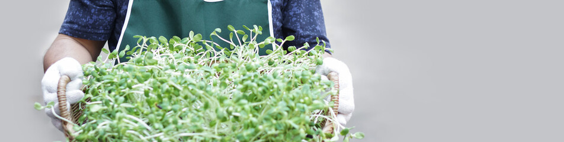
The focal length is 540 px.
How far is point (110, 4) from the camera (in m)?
1.293
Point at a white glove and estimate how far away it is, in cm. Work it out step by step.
Position in the image: (71, 86)
Endpoints: (53, 124), (70, 57)
Apparent size = √((70 − 53)² + (124 − 57)²) = 69 px
True size ≈ 11.5 cm
Distance from the camera = focal length × true size / apparent size = 540 × 11.5 / 69 = 90.0 cm
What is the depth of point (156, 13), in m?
1.280
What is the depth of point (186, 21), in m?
1.271
